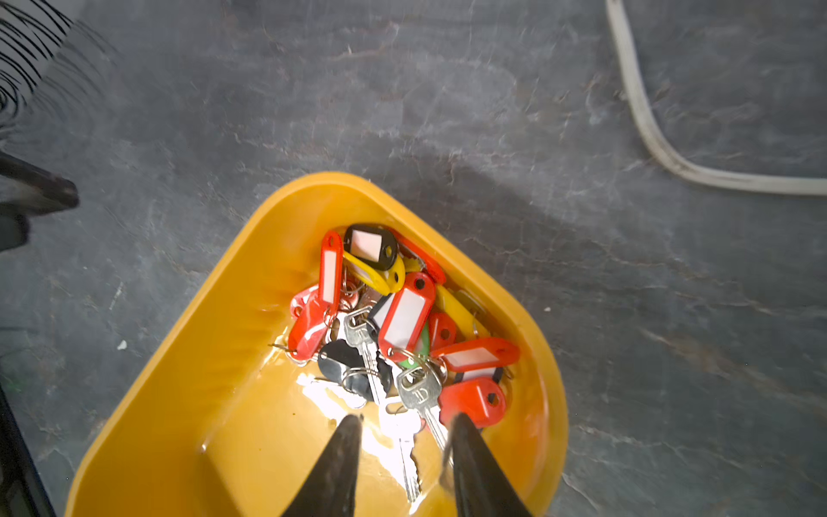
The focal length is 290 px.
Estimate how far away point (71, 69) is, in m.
0.35
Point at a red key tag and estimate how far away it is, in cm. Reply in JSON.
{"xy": [411, 304], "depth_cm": 15.1}
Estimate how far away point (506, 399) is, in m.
0.14
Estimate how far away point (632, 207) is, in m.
0.15
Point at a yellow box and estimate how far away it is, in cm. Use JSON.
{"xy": [210, 442], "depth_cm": 20.4}
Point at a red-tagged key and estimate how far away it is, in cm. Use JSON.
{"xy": [475, 397], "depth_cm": 13.5}
